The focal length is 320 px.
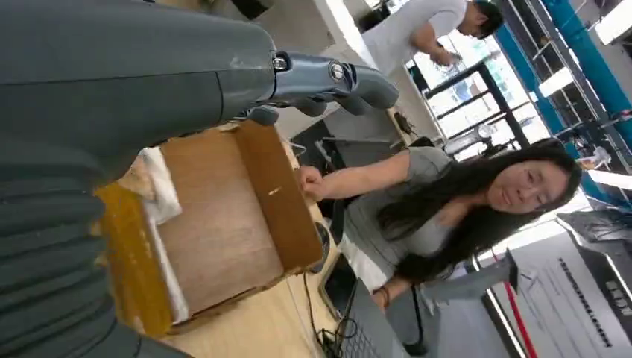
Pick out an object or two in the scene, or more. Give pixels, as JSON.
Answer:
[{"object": "cardboard box", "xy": [223, 215]}]

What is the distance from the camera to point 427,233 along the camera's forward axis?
2.676ft
